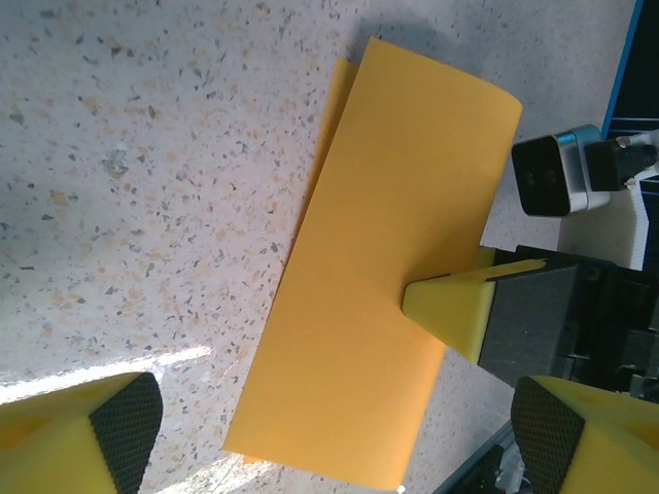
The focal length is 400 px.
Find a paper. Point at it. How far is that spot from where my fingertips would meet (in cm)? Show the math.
Where the fingertips would meet: at (334, 393), depth ≈ 9.3 cm
Paper: at (371, 268), depth ≈ 18.5 cm
Ahead = object depth − fingertip depth = 18.5 − 9.3 = 9.2 cm
Right of the fingertips ≈ 1.8 cm
Down from the fingertips ≈ -2.4 cm
Straight-line distance = √(ahead² + right² + down²) = √(9.2² + 1.8² + (-2.4)²) = 9.7 cm
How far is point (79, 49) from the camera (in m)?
0.11
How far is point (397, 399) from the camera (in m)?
0.19
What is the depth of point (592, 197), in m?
0.19
